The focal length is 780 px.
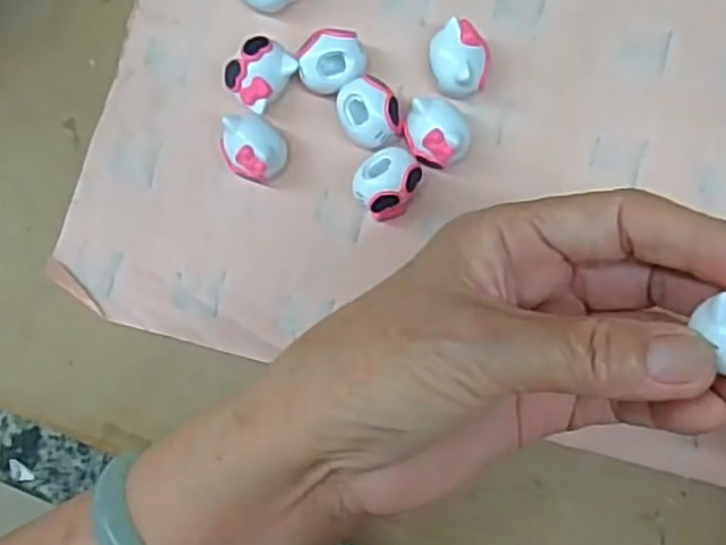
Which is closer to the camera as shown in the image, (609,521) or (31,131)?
(609,521)

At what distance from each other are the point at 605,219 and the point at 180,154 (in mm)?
173

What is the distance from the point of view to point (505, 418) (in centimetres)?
22.8

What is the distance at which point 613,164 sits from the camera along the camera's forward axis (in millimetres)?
295

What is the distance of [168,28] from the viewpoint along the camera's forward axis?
0.317 metres

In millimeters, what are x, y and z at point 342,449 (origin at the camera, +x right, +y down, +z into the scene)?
(-6, 46, 203)

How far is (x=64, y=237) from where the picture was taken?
311 mm

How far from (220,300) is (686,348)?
0.176 meters

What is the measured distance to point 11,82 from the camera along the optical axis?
0.323 meters

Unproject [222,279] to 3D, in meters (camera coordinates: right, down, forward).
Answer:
(-0.055, 0.003, 0.304)

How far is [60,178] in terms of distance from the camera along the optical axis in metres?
0.314

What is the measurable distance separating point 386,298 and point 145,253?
133 millimetres

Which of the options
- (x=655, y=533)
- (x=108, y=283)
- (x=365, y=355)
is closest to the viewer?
(x=365, y=355)

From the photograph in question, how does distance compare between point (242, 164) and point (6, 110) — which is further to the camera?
point (6, 110)

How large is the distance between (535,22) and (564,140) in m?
0.048

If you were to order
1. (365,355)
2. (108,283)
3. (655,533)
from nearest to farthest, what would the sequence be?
(365,355)
(655,533)
(108,283)

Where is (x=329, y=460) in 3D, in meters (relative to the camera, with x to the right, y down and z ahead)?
(-0.009, 0.050, 0.207)

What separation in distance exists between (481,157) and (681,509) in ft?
0.483

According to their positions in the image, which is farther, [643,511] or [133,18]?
[133,18]

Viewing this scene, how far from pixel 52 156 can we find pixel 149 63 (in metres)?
0.054

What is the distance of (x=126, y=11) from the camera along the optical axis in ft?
1.058

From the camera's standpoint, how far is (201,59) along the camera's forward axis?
314 millimetres

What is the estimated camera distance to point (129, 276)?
0.306 meters
